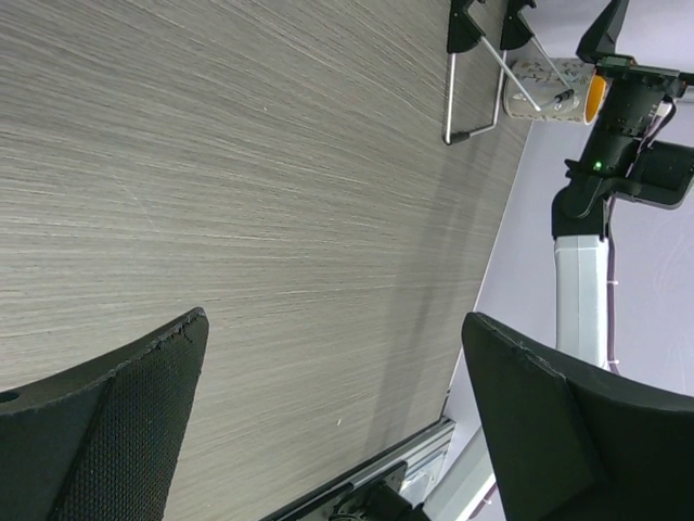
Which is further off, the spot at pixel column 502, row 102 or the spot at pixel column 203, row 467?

The spot at pixel column 502, row 102

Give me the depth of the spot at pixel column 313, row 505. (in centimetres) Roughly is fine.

57 cm

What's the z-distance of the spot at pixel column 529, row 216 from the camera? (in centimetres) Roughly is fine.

85 cm

